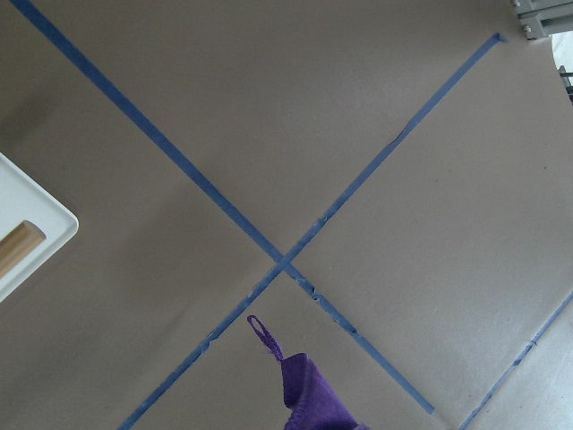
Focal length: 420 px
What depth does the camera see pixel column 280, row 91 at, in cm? Somewhere near 37.3 cm.
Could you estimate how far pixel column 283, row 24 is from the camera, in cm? I'd estimate 36.1 cm.
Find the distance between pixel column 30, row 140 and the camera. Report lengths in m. 0.306 m, roughly.
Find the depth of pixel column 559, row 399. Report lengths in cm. The depth is 67.0 cm.
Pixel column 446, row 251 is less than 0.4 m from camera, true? no
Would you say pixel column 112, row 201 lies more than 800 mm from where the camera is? no
